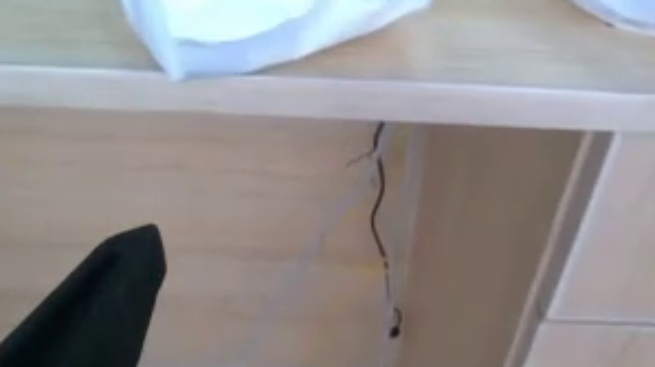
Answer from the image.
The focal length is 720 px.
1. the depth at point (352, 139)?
~87.1 centimetres.
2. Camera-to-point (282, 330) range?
~110.0 centimetres.
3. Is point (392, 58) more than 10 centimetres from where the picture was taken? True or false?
True.
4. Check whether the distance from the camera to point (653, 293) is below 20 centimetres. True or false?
False.
